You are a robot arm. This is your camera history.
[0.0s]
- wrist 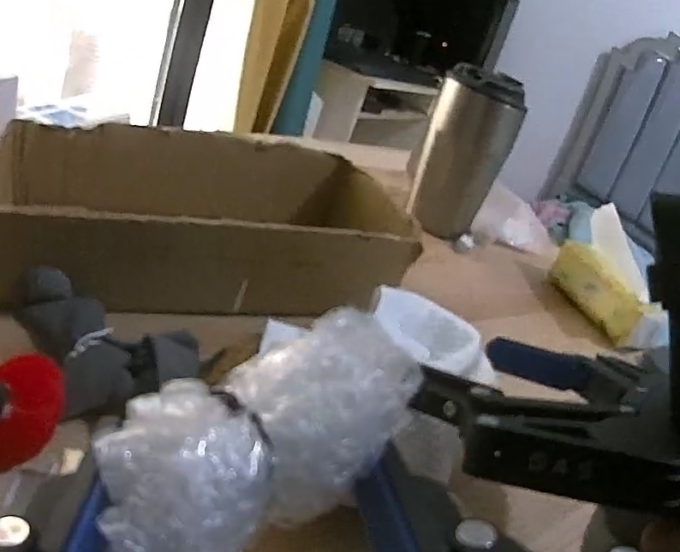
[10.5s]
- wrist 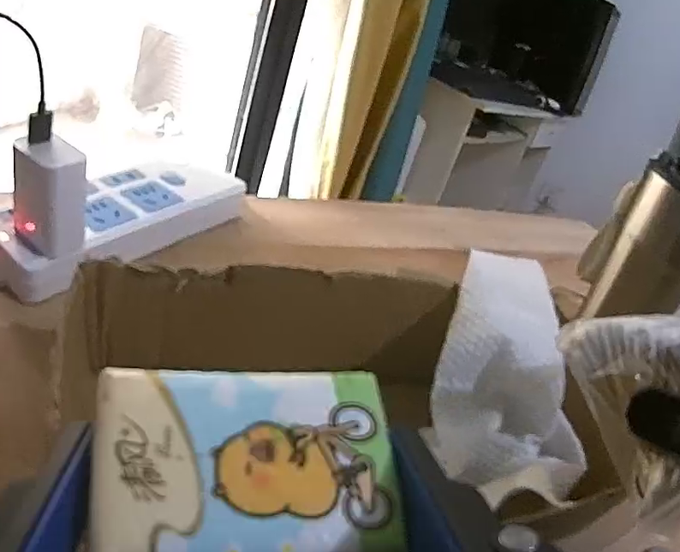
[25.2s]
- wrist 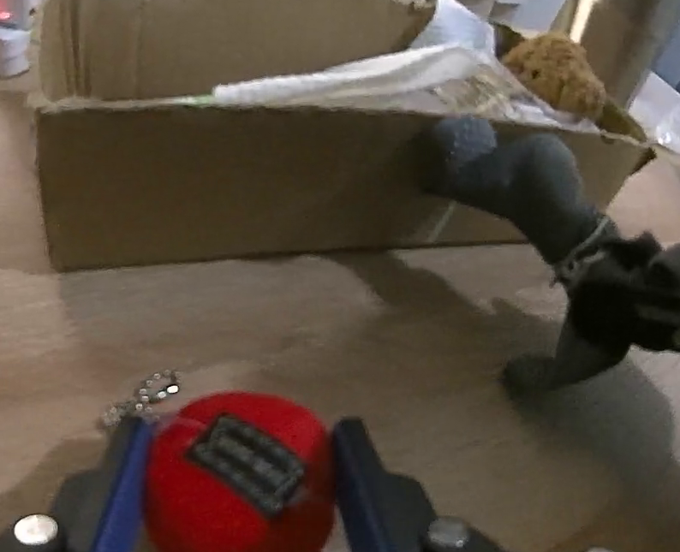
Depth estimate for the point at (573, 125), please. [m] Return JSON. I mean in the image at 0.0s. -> {"estimate_m": 2.052}
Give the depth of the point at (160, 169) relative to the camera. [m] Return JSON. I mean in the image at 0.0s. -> {"estimate_m": 0.358}
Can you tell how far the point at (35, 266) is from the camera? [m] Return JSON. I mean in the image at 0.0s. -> {"estimate_m": 0.235}
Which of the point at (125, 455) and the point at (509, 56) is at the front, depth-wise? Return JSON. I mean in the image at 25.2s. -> {"estimate": "point at (125, 455)"}
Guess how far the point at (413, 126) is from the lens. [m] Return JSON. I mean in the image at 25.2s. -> {"estimate_m": 0.155}
